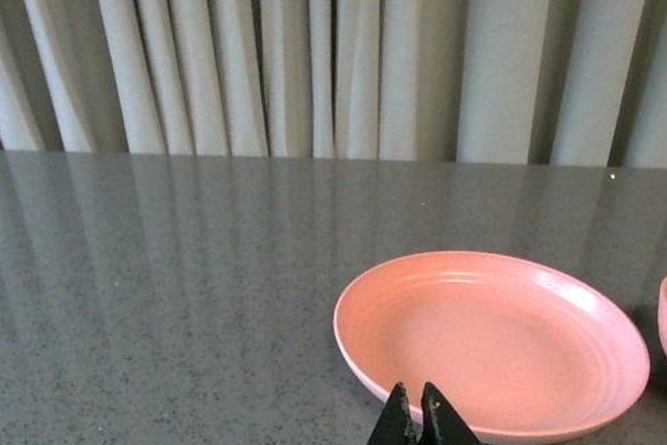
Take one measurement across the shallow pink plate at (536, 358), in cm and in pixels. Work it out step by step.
Actual size ~ 18.4 cm
Edges: (338, 302), (641, 391)
Size in pixels = sqrt((641 - 338)**2 + (391 - 302)**2) = 316 px
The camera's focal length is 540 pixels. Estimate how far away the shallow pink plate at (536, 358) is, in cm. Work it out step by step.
Distance from the camera = focal length * actual size / size in pixels = 540 * 18.4 / 316 = 31.4 cm
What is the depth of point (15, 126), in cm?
70.3
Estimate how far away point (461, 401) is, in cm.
31.3
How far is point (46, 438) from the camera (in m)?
0.28
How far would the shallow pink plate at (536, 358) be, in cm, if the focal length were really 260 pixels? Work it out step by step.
Distance from the camera = focal length * actual size / size in pixels = 260 * 18.4 / 316 = 15.1 cm
